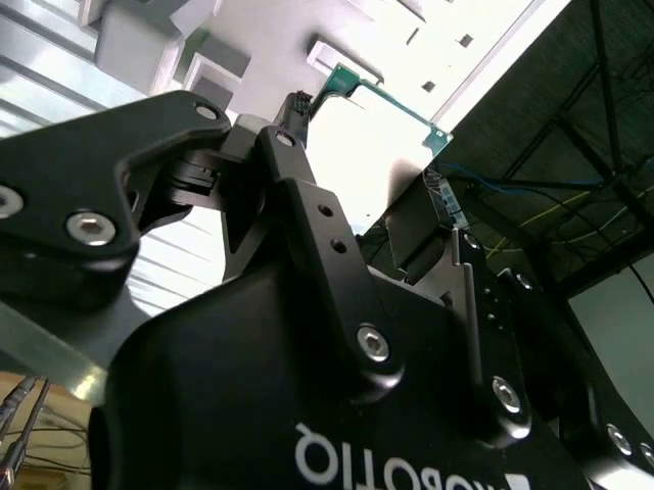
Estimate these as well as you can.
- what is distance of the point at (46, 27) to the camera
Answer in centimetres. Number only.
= 29
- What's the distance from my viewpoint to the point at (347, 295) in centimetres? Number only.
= 7
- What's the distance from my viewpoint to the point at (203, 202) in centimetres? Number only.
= 11
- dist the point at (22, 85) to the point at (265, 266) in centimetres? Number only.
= 35
